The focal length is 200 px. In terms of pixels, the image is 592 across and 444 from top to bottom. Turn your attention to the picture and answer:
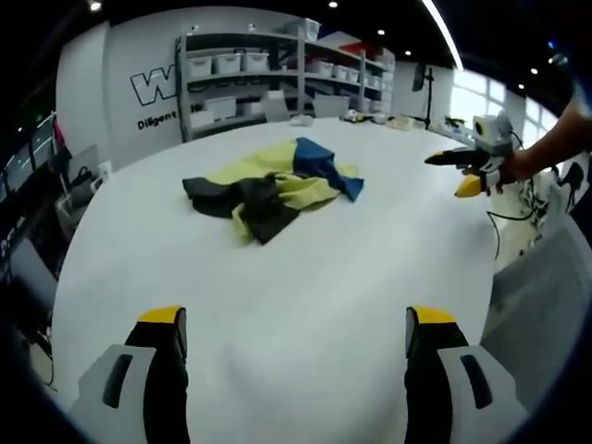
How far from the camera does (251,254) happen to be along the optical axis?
0.752 ft

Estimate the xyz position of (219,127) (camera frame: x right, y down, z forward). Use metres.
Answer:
(-1.051, -1.237, 2.212)

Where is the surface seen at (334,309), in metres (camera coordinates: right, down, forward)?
(0.032, 0.083, 0.170)

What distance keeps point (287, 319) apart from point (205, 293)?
3.56 inches

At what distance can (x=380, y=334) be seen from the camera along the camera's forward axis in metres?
0.144

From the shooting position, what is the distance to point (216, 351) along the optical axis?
0.131 m

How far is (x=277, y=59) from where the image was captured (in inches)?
89.51

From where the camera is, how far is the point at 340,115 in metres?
1.599

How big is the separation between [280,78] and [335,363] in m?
3.309

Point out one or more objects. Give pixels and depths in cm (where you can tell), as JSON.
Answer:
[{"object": "grey panel", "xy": [546, 296]}, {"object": "round white table", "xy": [277, 305], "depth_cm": 17.4}, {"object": "cable", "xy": [498, 240]}, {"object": "crumpled garment", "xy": [273, 190], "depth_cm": 30.2}]

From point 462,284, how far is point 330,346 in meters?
0.181

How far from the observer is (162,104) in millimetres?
1627

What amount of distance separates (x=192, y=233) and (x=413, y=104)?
5.488 metres

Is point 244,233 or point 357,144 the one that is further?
point 357,144

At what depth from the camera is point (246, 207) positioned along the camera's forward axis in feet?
0.820

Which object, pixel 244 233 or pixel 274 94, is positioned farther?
pixel 274 94

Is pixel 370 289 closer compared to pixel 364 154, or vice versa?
pixel 370 289

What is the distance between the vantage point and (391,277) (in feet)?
0.642
